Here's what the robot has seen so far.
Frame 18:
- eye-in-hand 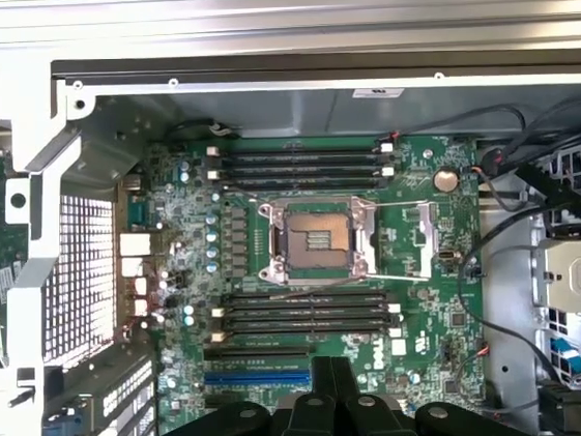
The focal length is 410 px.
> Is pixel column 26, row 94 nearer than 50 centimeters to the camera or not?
yes
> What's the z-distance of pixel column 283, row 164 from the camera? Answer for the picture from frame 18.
35.9 centimeters
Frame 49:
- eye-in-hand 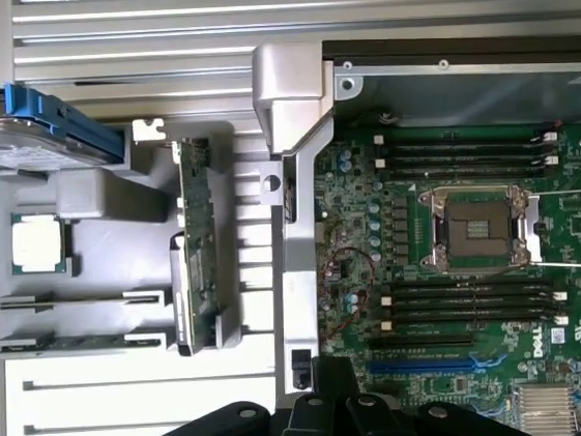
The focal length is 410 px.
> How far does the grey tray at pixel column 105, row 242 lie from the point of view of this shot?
37.3 centimeters
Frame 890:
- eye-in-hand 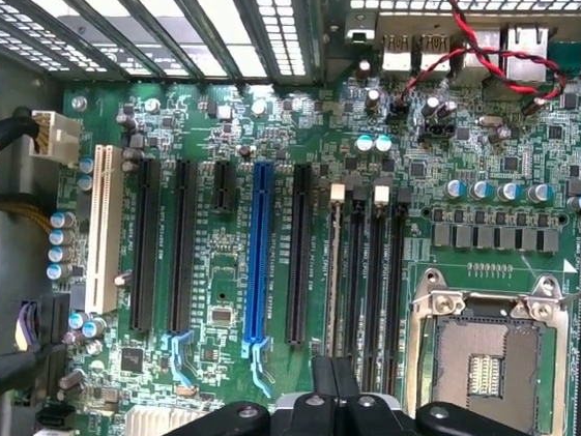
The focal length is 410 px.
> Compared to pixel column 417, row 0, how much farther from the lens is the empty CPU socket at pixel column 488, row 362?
3.4 centimeters
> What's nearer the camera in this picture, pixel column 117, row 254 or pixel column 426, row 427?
pixel column 426, row 427
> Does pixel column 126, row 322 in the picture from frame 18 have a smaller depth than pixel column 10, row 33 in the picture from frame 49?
yes
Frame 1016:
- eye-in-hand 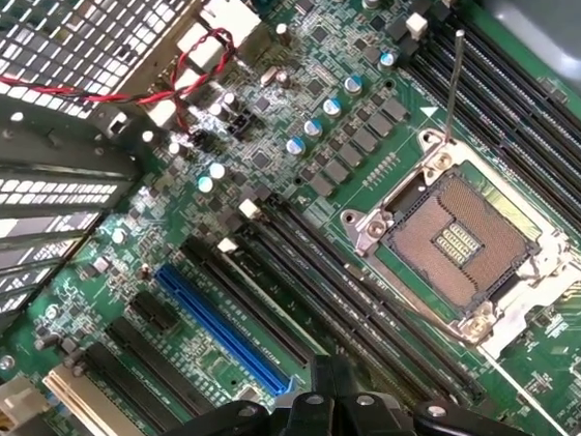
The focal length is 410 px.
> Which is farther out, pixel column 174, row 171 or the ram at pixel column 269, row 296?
pixel column 174, row 171
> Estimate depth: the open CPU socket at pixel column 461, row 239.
20.2 centimeters
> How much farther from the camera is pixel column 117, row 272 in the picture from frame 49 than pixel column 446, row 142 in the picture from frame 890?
16.7 centimeters
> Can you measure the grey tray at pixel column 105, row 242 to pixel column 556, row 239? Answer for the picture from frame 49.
40.5 centimeters
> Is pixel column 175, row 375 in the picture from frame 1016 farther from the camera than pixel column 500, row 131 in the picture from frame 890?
yes
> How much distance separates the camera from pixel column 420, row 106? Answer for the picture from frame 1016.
20.2 centimeters
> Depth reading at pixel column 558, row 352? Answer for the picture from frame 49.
34.9 centimeters
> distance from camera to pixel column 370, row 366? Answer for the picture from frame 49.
34.7 centimeters
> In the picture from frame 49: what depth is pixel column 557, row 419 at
34.1 centimeters
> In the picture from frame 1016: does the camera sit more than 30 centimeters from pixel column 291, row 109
no
